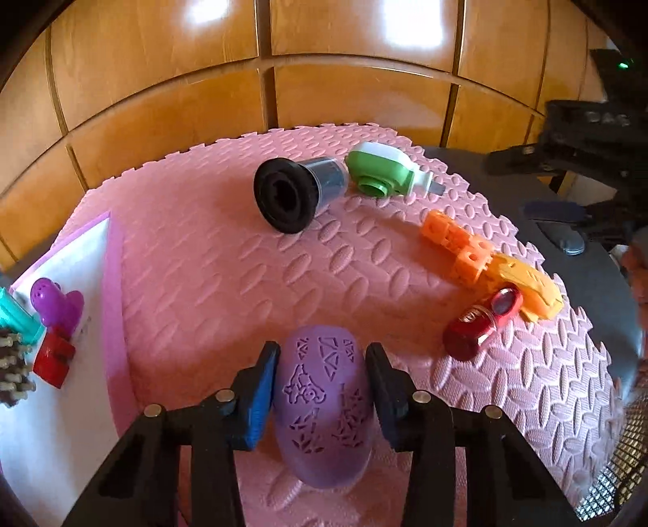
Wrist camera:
**Question:** Which object lies further away from the lens, the spot at column 482, row 243 or the red bottle @ column 478, row 322?
**Answer:** the spot at column 482, row 243

**Question:** closer one? the pink foam mat @ column 211, row 276 / the spot at column 168, row 422
**Answer:** the spot at column 168, row 422

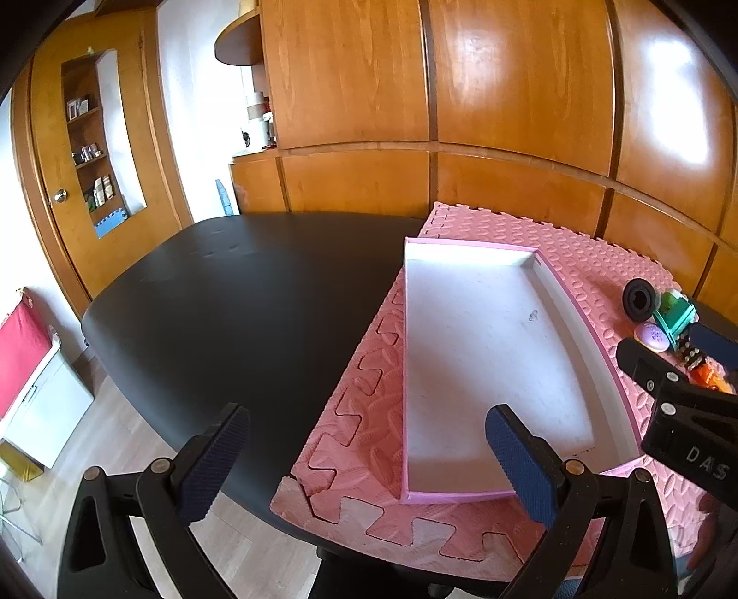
**Question:** Which object lies further away from the lens, the pink foam mat @ column 365, row 406 or the black table @ column 240, row 300?
**Answer:** the black table

**Question:** closer one? the spot at column 495, row 316 / the spot at column 150, row 240
**Answer:** the spot at column 495, row 316

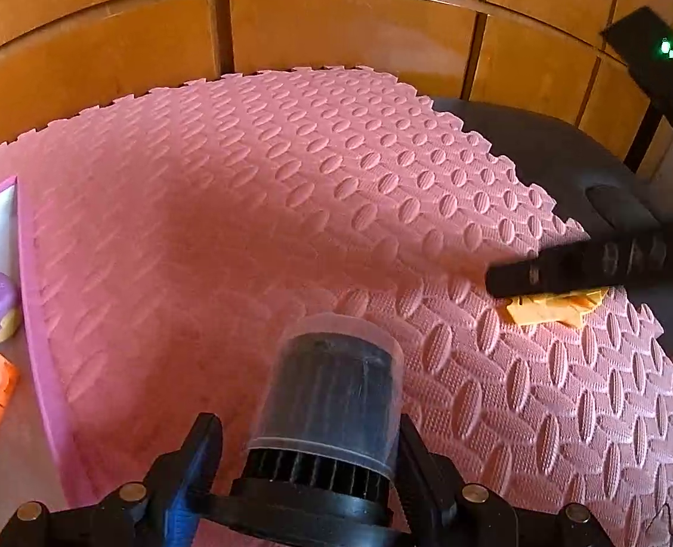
**Question:** Which object lies further away from the lens, the wooden panelled wall @ column 335, row 27 or the spot at column 373, row 467?
**Answer:** the wooden panelled wall @ column 335, row 27

**Question:** closer one? the spot at column 182, row 509 / the pink foam mat @ column 246, row 218
**Answer:** the spot at column 182, row 509

